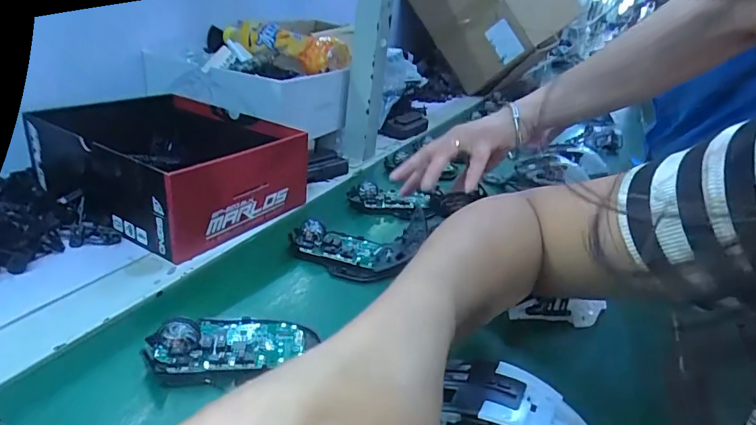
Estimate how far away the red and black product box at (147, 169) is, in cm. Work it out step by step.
Opposite edges: (37, 178), (307, 144)
Actual span ≈ 31.3 cm
Span in the image = √((307 − 37)² + (178 − 144)²) = 272 px
Focal length ≈ 470 px
Distance = focal length × actual span ÷ span in the image = 470 × 31.3 ÷ 272 = 54.1 cm
